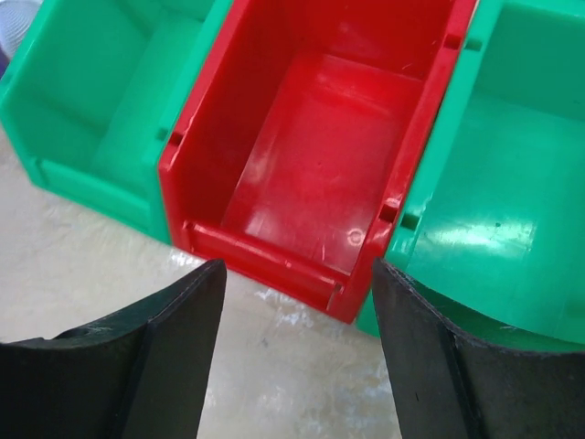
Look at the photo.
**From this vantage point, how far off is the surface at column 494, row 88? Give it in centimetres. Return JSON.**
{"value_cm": 22.4}

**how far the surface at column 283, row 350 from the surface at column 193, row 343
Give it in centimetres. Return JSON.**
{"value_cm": 13.7}

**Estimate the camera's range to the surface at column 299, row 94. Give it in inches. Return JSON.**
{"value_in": 10.2}

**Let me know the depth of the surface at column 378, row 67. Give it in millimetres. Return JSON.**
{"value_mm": 250}

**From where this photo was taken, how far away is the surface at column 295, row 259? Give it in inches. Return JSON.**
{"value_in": 8.0}

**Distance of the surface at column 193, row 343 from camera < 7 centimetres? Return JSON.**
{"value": false}

